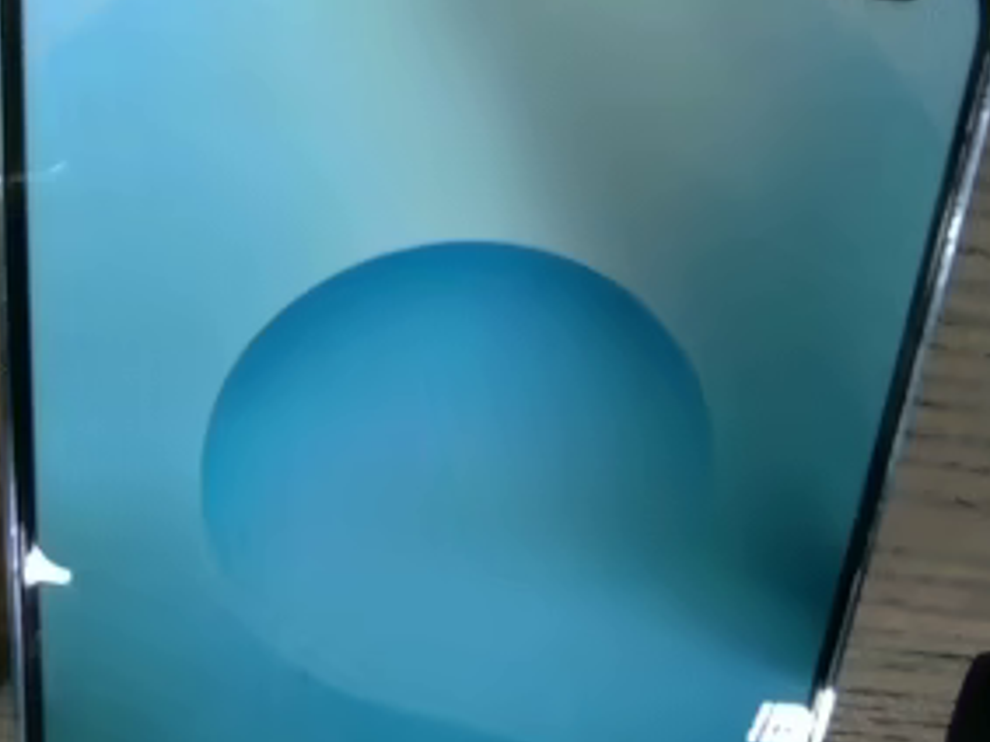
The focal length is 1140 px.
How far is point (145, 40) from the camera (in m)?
0.081
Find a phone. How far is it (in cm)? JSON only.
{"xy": [484, 138], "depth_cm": 8.6}
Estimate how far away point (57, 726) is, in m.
0.101
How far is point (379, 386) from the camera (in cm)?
9.2
